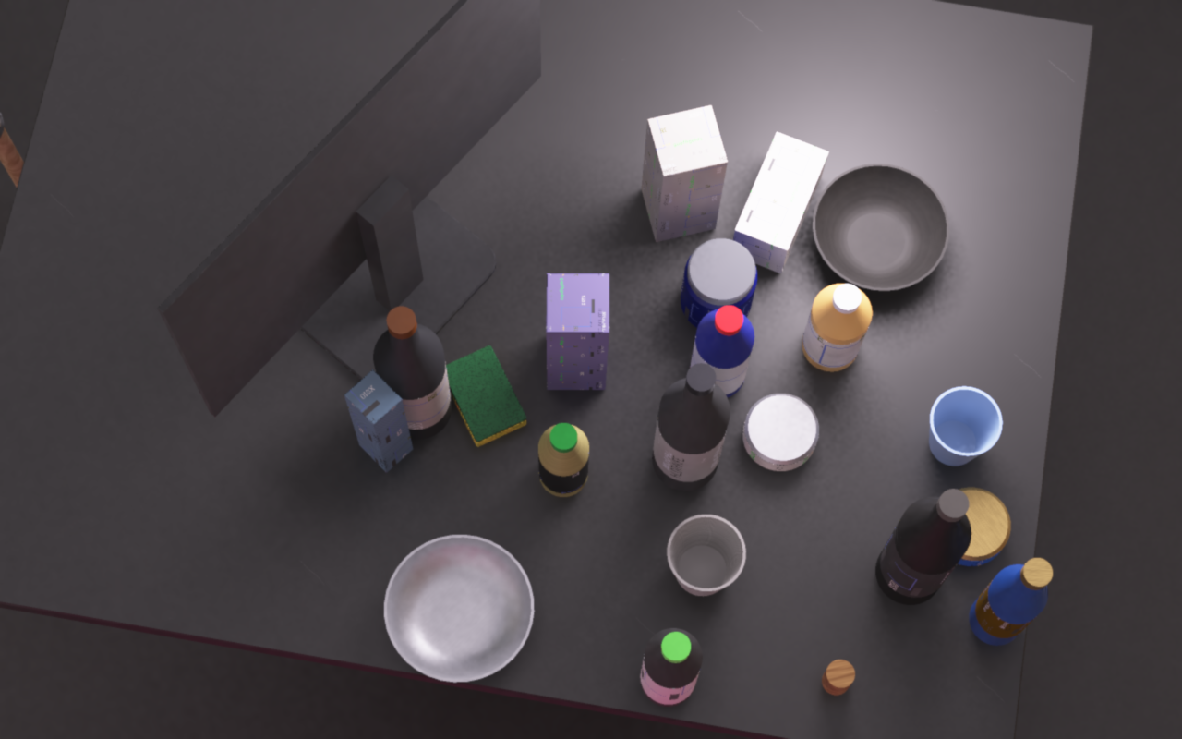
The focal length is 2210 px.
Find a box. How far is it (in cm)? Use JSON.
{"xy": [779, 200], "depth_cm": 255.5}
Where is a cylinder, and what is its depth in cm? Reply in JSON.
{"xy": [838, 677], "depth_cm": 241.2}
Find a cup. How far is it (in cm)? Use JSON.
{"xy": [963, 425], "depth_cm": 254.7}
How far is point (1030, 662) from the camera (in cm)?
338.1
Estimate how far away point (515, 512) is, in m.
2.512
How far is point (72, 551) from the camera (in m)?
2.490
